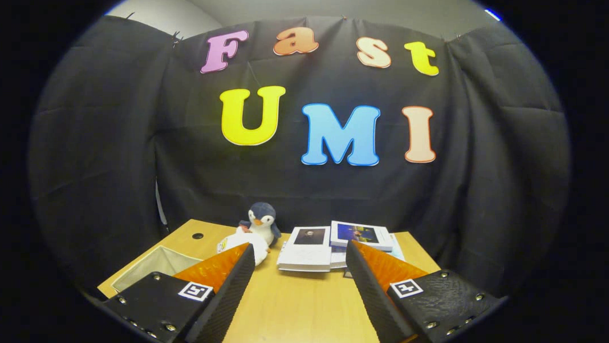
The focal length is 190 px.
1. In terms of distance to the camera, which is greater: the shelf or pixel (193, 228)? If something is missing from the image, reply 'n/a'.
n/a
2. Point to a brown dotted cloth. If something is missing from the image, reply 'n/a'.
n/a
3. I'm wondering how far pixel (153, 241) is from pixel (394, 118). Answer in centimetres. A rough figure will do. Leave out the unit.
161
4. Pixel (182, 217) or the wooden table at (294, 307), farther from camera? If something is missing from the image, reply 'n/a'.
pixel (182, 217)
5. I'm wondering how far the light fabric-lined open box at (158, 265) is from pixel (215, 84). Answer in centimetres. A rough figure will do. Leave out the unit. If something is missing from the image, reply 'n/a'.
97
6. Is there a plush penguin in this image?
yes
